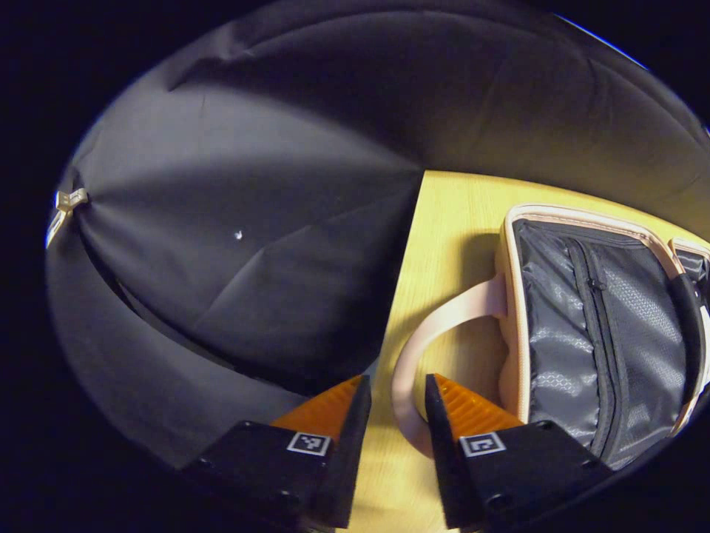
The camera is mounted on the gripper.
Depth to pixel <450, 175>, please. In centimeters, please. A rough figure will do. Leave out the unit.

31

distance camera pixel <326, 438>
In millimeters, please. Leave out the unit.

66

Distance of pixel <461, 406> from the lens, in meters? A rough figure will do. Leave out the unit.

0.09

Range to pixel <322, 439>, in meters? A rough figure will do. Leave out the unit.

0.07

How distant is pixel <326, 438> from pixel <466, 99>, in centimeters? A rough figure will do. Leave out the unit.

31

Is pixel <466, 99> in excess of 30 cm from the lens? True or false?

False

